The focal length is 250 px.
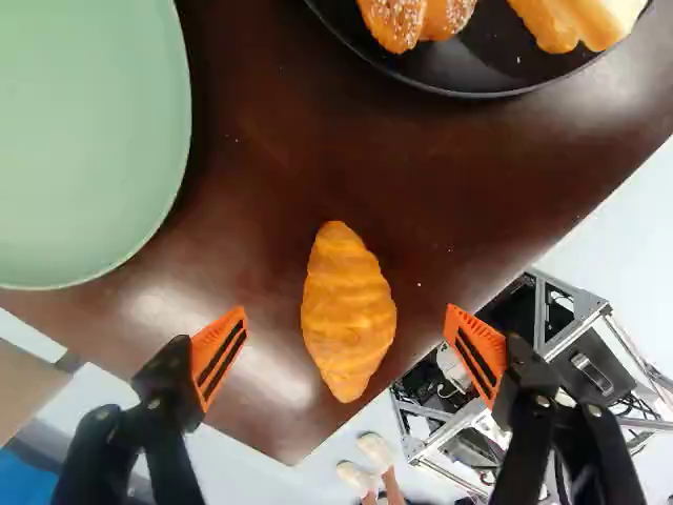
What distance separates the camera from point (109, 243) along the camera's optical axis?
166 millimetres

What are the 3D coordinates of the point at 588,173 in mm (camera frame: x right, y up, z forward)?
(179, 67, 182)

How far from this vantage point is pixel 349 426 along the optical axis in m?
1.348

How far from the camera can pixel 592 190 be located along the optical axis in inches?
7.36

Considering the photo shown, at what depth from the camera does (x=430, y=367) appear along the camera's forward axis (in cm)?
77.0

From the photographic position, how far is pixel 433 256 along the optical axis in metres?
0.196

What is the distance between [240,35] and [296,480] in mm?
2006

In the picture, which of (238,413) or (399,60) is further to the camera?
(238,413)

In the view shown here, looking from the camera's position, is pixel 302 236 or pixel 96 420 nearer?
pixel 96 420

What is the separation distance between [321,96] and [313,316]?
0.457 ft

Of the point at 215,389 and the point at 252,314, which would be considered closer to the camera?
the point at 215,389

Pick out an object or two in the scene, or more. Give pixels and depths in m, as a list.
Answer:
- black plate (478,79): 0.152 m
- dark wooden table (263,189): 0.172 m
- empty green plate (89,137): 0.147 m
- croissant (348,311): 0.159 m

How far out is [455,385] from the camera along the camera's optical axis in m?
0.704

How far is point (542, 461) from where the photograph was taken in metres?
0.084

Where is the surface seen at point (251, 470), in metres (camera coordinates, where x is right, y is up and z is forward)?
(-0.557, -1.215, 1.445)

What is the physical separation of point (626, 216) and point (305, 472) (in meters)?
2.045

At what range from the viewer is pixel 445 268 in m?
0.201

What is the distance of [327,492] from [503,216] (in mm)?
2044
